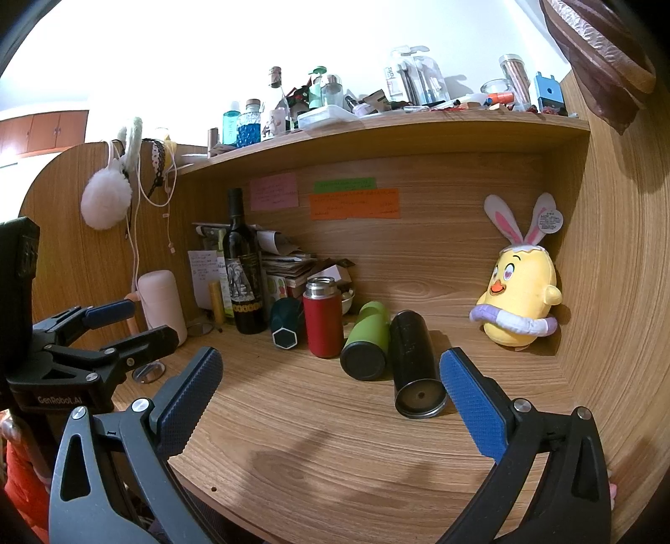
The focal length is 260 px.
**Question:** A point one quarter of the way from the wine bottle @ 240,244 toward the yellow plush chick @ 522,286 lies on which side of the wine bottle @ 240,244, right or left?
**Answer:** Right.

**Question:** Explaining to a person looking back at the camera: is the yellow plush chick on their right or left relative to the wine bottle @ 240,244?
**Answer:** Left.

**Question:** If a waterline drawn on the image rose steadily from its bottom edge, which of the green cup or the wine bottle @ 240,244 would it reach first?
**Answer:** The green cup.

